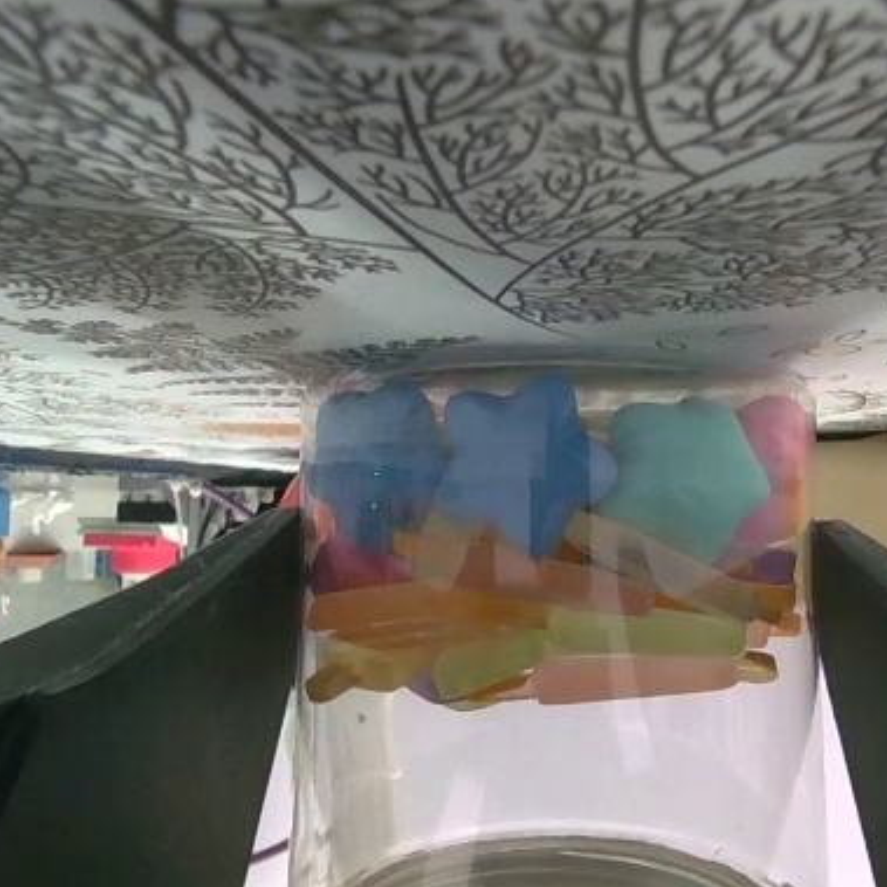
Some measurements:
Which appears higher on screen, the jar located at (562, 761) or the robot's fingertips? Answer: the robot's fingertips
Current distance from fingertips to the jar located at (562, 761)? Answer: roughly 1.8in
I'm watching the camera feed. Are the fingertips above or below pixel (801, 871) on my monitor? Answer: above
